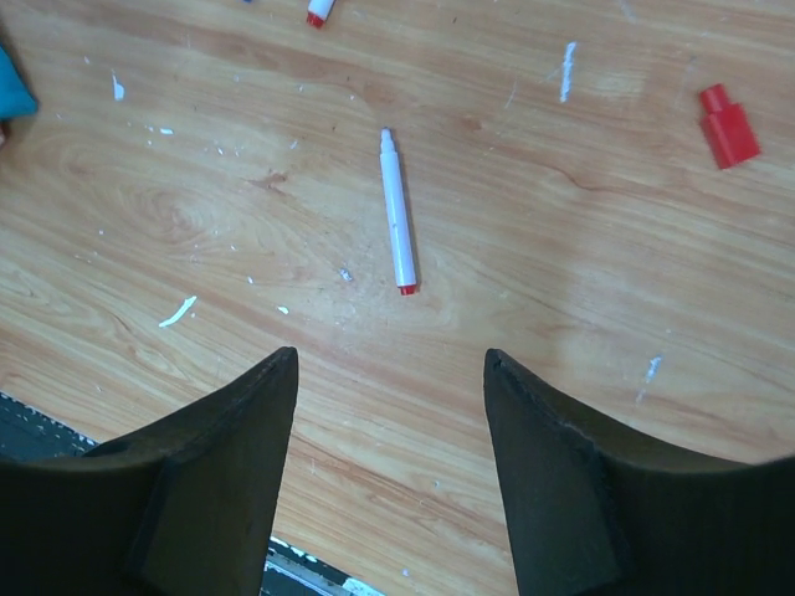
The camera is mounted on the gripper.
**Are my fingertips within 8 in of the teal cloth @ [18, 102]? True or false?**
false

**Are my fingertips within 2.3 in of the white pen @ [390, 164]? True or false?**
false

